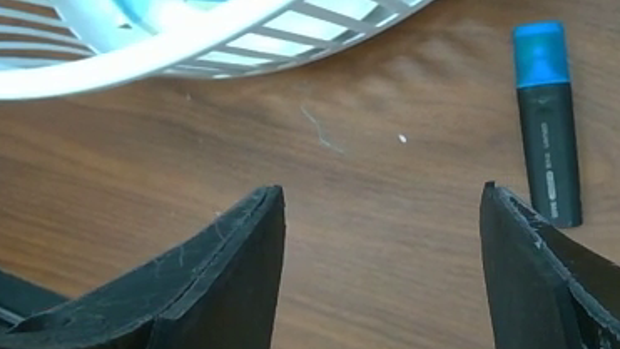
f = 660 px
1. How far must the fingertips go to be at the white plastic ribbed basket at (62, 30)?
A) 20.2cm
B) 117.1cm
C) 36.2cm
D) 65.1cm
C)
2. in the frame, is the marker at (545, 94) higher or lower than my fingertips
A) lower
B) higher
B)
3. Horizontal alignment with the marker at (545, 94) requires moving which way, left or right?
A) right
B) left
A)
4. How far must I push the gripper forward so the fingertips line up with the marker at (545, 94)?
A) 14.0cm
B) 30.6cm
A)
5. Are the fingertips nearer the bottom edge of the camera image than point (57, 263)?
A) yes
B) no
B)
